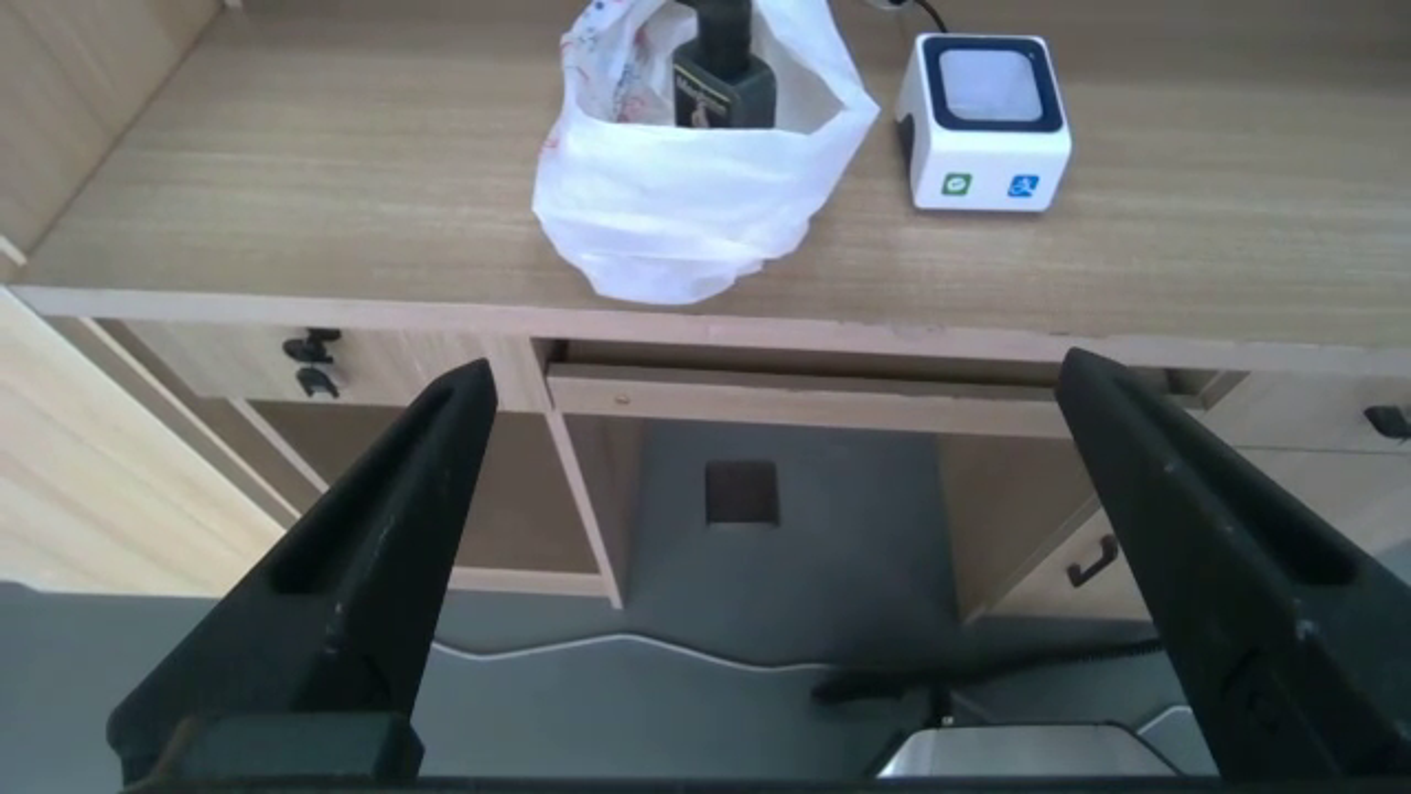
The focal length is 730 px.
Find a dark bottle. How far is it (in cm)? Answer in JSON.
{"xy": [728, 89], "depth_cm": 41.2}
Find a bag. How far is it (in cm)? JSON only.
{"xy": [673, 206], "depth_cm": 38.6}
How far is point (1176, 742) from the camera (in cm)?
102.9
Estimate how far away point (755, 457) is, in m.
1.204
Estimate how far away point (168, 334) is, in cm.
49.9
